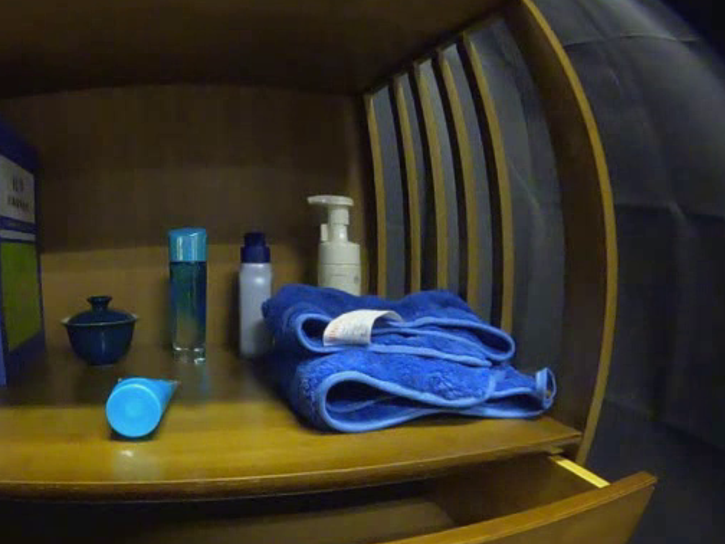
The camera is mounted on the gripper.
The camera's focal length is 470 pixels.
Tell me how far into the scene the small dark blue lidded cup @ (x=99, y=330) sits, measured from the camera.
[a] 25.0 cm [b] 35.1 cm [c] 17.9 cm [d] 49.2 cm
b

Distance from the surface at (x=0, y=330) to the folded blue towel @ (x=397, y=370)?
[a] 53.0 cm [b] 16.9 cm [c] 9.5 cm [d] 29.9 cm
d

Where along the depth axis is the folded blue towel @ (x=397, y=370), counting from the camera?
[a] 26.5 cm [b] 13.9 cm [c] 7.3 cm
a

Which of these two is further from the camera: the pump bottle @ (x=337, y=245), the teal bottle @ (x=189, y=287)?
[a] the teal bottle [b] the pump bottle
b

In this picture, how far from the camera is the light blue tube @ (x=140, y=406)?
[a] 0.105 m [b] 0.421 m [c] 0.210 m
c

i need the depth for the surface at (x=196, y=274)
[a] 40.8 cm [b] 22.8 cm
a

